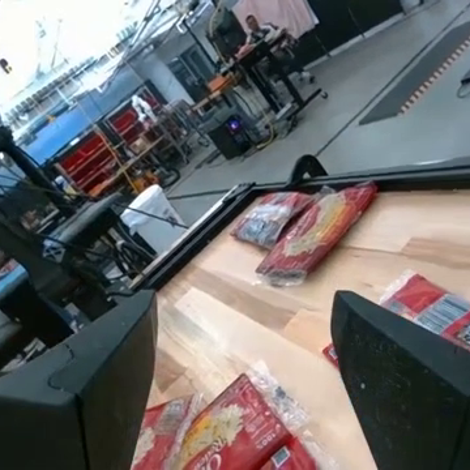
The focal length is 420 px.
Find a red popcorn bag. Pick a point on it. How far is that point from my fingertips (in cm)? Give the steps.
Where the fingertips would meet: pixel (248, 310), depth ~ 10.9 cm
Red popcorn bag: pixel (316, 233), depth ~ 53.3 cm
Ahead = object depth - fingertip depth = 53.3 - 10.9 = 42.4 cm
Right of the fingertips ~ 12.8 cm
Down from the fingertips ~ -2.6 cm
Distance = sqrt(ahead**2 + right**2 + down**2) = sqrt(42.4**2 + 12.8**2 + (-2.6)**2) = 44.4 cm
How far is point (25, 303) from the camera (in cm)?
128.0
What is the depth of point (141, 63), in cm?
518.5
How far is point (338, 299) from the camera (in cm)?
10.1
